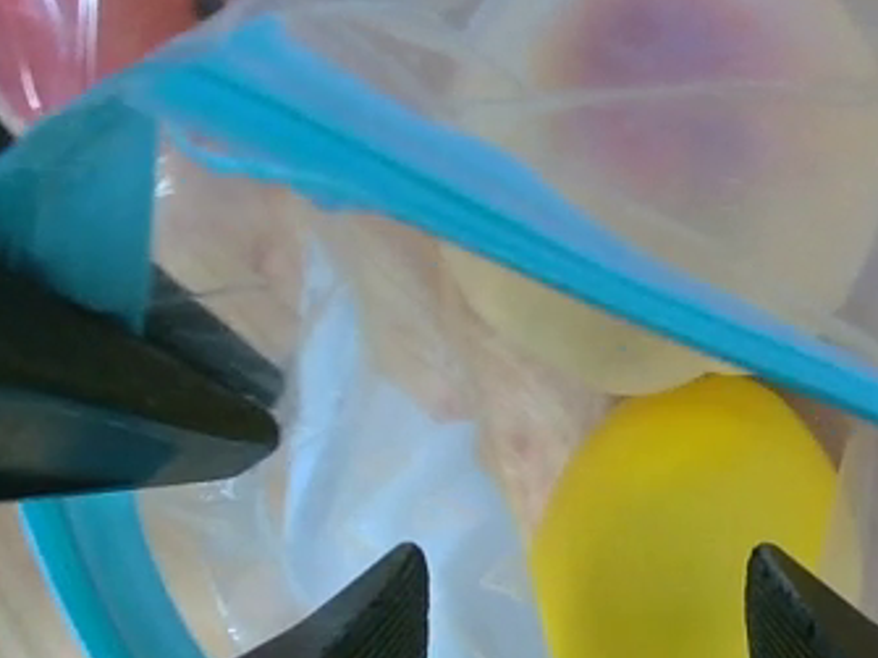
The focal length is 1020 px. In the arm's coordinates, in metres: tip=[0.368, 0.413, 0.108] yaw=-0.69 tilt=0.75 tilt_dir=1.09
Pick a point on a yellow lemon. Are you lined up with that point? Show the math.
Yellow lemon: pixel (701, 470)
Where the gripper would land if lowered vertically: (626, 512)
Gap right in the picture ≈ 0.013 m
Gap up in the picture ≈ 0.007 m
Picture right, in the arm's axes = (cos(yaw), sin(yaw)) = (cos(-0.69), sin(-0.69)) = (0.771, -0.637)
Picture up, in the arm's axes = (-sin(yaw), cos(yaw)) = (0.637, 0.771)
Move = gap right × picture right + gap up × picture up = 0.013 × (0.771, -0.637) + 0.007 × (0.637, 0.771) = (0.014, -0.003) m
Goal = tip + move = (0.368, 0.413) + (0.014, -0.003) = (0.382, 0.410) m
Distance to move = √(0.014² + (-0.003)²) = 0.014 m
Lined up (within 0.02 m)? 0.014 < 0.02, so yes
